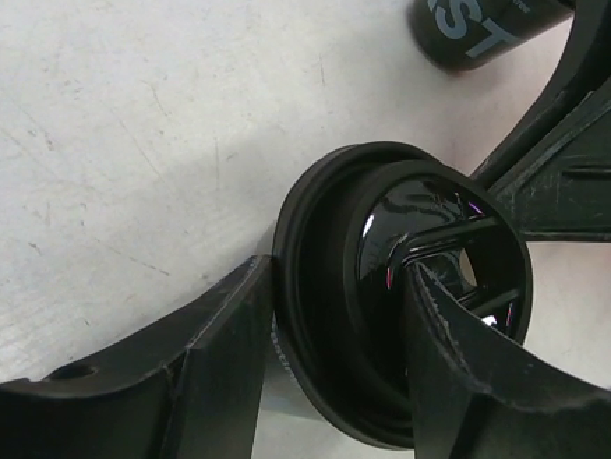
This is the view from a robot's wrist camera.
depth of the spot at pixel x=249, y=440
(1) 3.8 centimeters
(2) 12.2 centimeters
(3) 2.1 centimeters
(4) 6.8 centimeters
2
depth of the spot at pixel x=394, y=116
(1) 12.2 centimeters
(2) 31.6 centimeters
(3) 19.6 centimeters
2
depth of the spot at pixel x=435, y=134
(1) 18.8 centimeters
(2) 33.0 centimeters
2
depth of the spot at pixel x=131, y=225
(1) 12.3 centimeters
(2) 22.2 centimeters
2
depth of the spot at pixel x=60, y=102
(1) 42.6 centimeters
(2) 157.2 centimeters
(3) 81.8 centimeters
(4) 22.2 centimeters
4
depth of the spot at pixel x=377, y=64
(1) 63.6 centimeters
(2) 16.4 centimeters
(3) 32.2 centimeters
3
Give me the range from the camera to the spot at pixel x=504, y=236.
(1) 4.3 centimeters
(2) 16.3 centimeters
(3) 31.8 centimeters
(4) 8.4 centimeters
2
